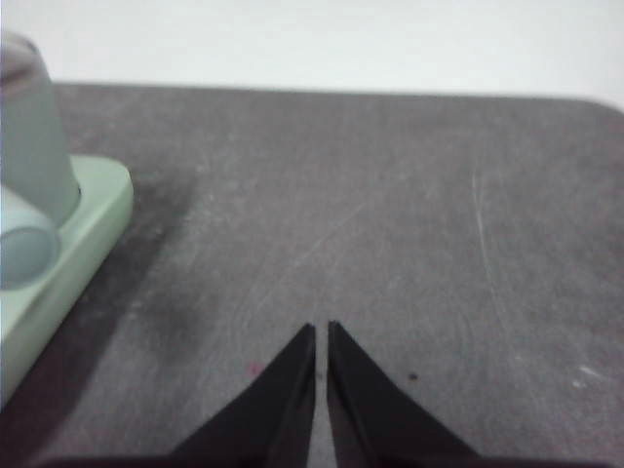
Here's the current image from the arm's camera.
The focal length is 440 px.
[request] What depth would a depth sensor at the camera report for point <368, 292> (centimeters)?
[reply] 30.5
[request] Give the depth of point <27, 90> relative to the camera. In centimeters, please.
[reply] 22.7
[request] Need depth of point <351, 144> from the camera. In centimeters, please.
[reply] 51.3
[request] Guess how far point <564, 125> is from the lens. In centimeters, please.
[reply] 58.2
